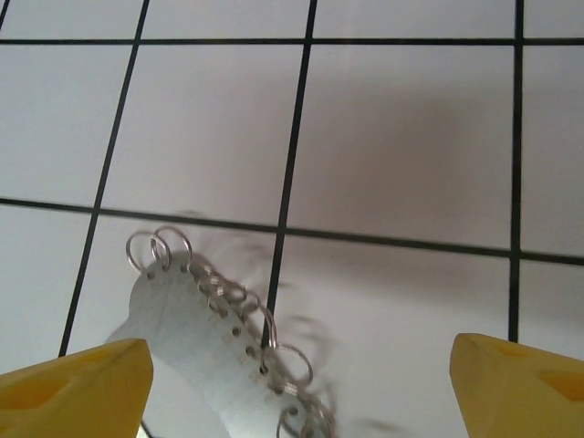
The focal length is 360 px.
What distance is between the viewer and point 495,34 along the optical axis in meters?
0.169

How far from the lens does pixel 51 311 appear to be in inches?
7.07

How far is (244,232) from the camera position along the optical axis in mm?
171

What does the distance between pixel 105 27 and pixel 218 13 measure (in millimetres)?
71

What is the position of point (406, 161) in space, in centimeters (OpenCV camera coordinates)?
(5.2, -2.8, 16.4)

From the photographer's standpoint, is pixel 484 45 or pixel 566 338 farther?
pixel 484 45

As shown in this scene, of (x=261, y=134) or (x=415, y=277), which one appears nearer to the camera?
(x=415, y=277)

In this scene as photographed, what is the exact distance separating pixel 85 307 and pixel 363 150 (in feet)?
0.510

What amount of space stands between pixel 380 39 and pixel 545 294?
0.138 metres

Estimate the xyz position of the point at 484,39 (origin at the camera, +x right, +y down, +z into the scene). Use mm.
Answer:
(91, -87, 170)

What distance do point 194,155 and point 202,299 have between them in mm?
72

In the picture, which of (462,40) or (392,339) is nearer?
(392,339)

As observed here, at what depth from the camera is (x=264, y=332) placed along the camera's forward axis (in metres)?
0.160

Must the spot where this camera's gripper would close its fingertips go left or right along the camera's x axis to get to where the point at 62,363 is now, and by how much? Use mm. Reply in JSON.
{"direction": "left", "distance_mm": 51}

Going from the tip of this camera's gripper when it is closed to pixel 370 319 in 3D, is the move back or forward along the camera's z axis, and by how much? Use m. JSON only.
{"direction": "forward", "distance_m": 0.060}

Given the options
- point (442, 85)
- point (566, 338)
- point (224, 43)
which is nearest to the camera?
point (566, 338)

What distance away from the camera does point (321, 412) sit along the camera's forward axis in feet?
0.487

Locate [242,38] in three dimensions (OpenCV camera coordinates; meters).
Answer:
(-0.027, -0.099, 0.193)

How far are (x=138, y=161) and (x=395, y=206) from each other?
0.132 m

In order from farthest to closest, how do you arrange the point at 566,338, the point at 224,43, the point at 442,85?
1. the point at 224,43
2. the point at 442,85
3. the point at 566,338

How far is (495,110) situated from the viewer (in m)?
0.162

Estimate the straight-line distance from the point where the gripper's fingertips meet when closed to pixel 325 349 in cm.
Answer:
6.5

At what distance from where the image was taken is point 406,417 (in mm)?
143

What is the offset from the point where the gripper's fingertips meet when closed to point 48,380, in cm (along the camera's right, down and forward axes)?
(-5.0, -0.3, -2.2)

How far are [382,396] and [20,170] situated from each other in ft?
0.727

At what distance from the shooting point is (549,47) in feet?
0.536

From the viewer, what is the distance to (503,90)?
163 millimetres
